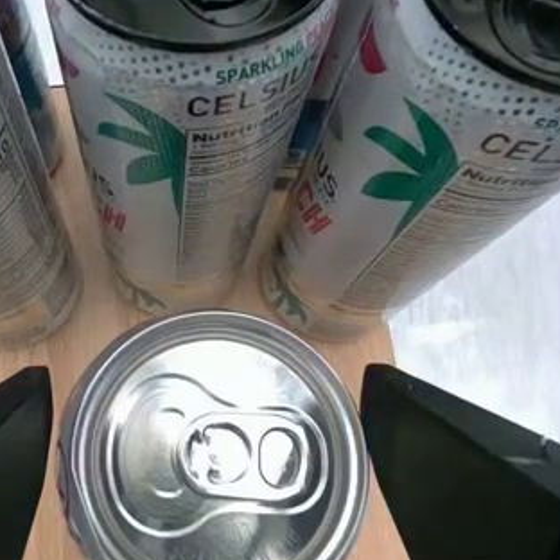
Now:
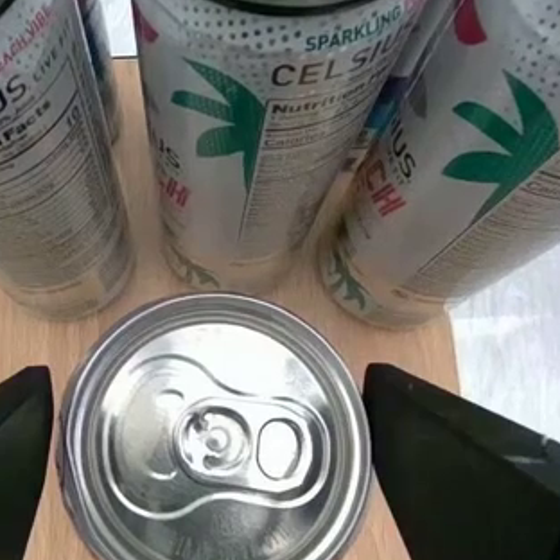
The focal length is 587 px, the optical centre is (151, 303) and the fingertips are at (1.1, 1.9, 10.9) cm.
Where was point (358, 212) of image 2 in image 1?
[291, 231]
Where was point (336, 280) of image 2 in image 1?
[277, 297]
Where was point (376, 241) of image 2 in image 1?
[309, 258]
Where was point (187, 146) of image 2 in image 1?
[118, 174]
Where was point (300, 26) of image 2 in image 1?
[209, 61]
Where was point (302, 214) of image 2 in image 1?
[238, 234]
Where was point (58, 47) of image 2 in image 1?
out of view
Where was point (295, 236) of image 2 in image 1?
[235, 255]
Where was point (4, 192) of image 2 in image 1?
out of view
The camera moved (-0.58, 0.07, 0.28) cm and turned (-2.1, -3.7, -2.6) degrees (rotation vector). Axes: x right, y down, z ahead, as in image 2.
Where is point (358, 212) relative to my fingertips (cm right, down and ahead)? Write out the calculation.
In image 1: (291, 231)
Lens distortion: small
Corrected for the turn = (291, 231) rotated by (2.1, 3.7, 2.6) degrees = (336, 215)
Disparity in x = 336 - 358 = -22 px
Pixels from centre = 336 - 151 = 185 px
Depth = (focal length * move right - pixels from centre * move ahead) / disparity = (587 * (-0.58) - 185 * 0.28) / (-22) = (-340.46 - 51.8) / (-22) = -392.26 / (-22) = 17.8 cm
Right of the camera = (x - centre x) * depth / focal length = (358 - 151) * 17.8 / 587 = 6.3 cm
Down from the camera = (y - centre y) * depth / focal length = (212 - 303) * 17.8 / 587 = -2.8 cm
Offset = (right, down, depth) - fingertips = (6.3, -2.8, 17.8) - (1.1, 1.9, 10.9) = (5.2, -4.7, 6.9) cm
Would closing now pinch that exact spot? no
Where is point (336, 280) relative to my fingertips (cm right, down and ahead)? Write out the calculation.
In image 1: (277, 297)
Lens distortion: small
Corrected for the turn = (277, 297) rotated by (2.1, 3.7, 2.6) degrees = (318, 282)
Disparity in x = 318 - 336 = -18 px
Pixels from centre = 318 - 151 = 167 px
Depth = (focal length * move right - pixels from centre * move ahead) / disparity = (587 * (-0.58) - 167 * 0.28) / (-18) = (-340.46 - 46.76) / (-18) = -387.22 / (-18) = 21.5 cm
Right of the camera = (x - centre x) * depth / focal length = (336 - 151) * 21.5 / 587 = 6.8 cm
Down from the camera = (y - centre y) * depth / focal length = (280 - 303) * 21.5 / 587 = -0.8 cm
Offset = (right, down, depth) - fingertips = (6.8, -0.8, 21.5) - (1.1, 1.9, 10.9) = (5.7, -2.7, 10.6) cm
Would closing now pinch that exact spot? no
